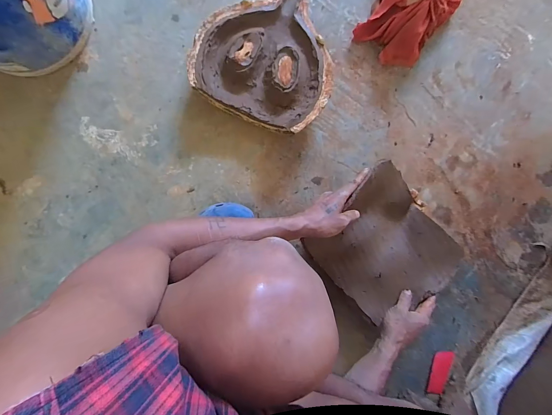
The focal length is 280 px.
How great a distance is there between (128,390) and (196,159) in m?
0.52

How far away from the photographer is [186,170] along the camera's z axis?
622 mm

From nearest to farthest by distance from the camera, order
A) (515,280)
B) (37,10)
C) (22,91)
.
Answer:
(37,10)
(22,91)
(515,280)

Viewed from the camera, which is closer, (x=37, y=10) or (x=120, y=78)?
(x=37, y=10)

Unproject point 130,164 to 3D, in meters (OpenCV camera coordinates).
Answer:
(-0.315, -0.091, 0.609)

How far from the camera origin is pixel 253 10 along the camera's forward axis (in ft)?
1.85

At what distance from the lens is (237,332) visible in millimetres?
189

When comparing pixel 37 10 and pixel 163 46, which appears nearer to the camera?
pixel 37 10

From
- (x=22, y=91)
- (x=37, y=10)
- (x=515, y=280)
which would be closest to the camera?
(x=37, y=10)

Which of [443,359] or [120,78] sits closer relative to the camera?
[120,78]

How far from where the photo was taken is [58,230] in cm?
60.1

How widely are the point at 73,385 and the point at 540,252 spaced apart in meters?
0.93

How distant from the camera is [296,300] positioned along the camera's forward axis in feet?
0.68

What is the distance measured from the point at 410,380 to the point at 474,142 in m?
0.59

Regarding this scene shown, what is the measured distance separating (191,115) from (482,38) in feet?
2.24

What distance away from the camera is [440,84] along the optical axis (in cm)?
65.3

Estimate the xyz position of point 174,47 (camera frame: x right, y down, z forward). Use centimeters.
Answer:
(-21.5, -33.8, 59.9)

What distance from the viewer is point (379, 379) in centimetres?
51.1

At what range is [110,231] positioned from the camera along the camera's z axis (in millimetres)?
611

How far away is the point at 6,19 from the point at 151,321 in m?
0.51

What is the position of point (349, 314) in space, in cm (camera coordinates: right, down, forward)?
(17.4, 25.4, 67.4)

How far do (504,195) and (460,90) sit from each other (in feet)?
0.88

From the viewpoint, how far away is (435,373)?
69.6 centimetres
